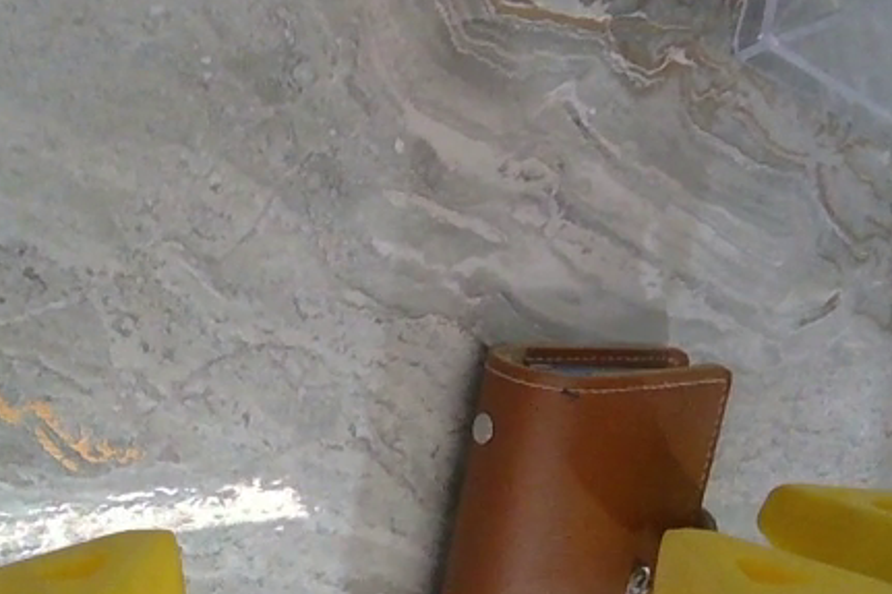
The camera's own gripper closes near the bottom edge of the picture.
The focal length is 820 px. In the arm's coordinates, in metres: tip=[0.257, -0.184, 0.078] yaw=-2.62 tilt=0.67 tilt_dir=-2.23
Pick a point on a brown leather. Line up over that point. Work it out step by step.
Brown leather: pixel (592, 464)
Going straight down, the gripper lands at: (203, 409)
Offset right in the image ≈ 0.077 m
Offset up in the image ≈ -0.024 m
Image right, in the arm's axes = (cos(yaw), sin(yaw)) = (cos(-2.62), sin(-2.62)) = (-0.867, -0.498)
Image up, in the arm's axes = (-sin(yaw), cos(yaw)) = (0.498, -0.867)
Move = offset right × image right + offset up × image up = 0.077 × (-0.867, -0.498) + (-0.024) × (0.498, -0.867) = (-0.079, -0.018) m
New position = tip + move = (0.257, -0.184) + (-0.079, -0.018) = (0.178, -0.202) m
Distance to move = √((-0.079)² + (-0.018)²) = 0.081 m
Lined up before moving (within 0.02 m)? 0.081 ≥ 0.02, so no
